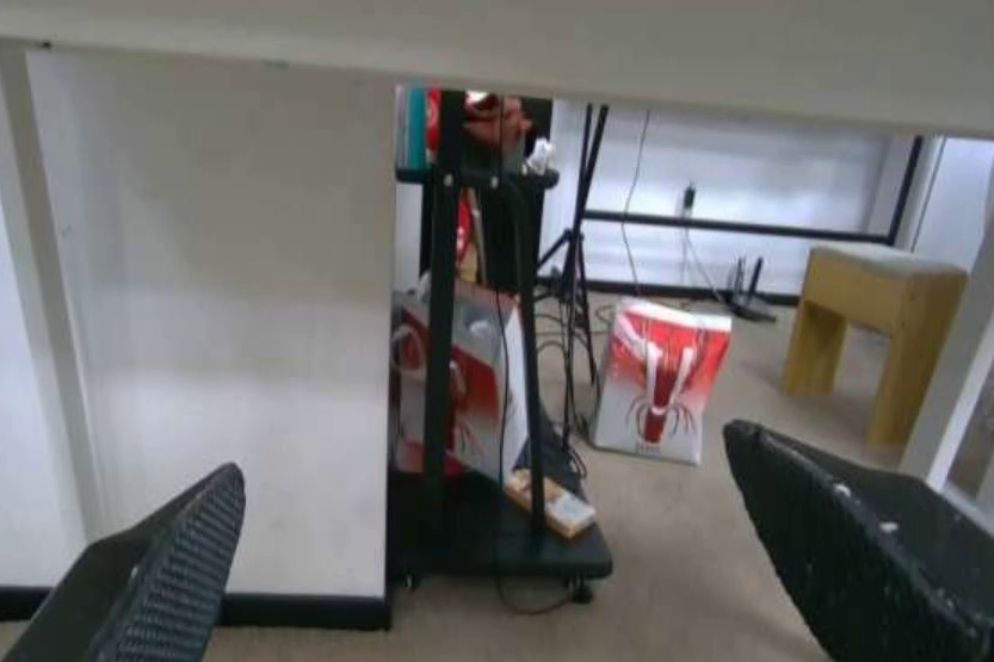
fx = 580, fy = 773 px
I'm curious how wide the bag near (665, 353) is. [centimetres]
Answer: approximately 26.8 centimetres
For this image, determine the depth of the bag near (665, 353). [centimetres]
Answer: approximately 146.1 centimetres
